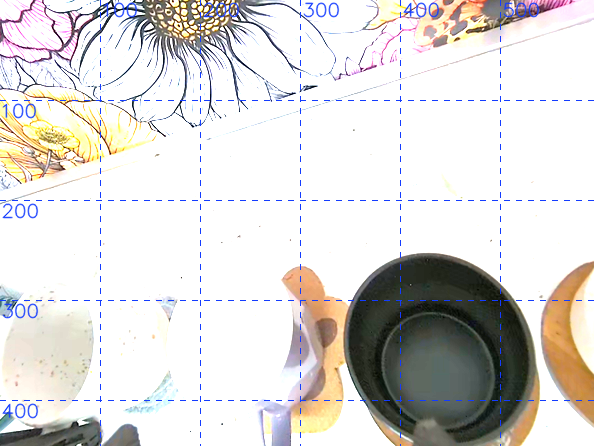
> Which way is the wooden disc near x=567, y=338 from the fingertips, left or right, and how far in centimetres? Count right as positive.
+18.1
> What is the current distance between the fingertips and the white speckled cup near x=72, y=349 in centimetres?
28.4
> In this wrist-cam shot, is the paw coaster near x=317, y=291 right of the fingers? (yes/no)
yes
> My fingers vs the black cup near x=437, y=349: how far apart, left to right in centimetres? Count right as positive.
+11.1
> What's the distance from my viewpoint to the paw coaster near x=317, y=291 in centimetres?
31.5
